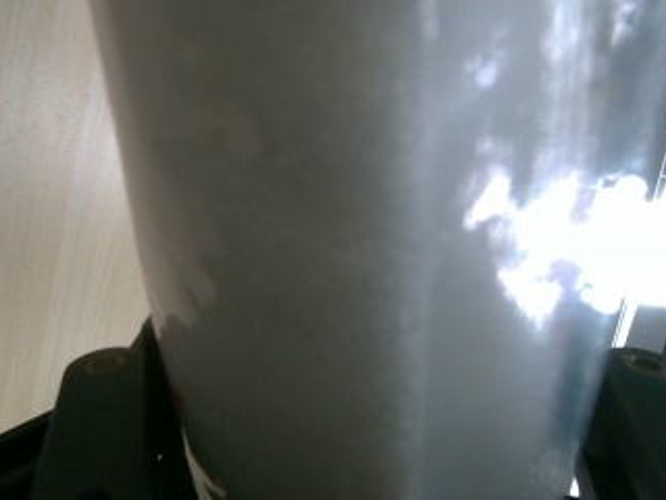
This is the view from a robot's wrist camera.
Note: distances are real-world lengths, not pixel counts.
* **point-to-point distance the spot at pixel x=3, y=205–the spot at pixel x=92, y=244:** 0.077 metres
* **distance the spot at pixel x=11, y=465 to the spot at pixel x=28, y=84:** 0.162 metres
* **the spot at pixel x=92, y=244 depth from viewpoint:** 0.245 metres
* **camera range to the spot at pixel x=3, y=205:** 0.170 metres
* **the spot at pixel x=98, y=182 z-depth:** 0.239 metres
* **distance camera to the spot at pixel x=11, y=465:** 0.062 metres
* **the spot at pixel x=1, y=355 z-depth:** 0.187 metres
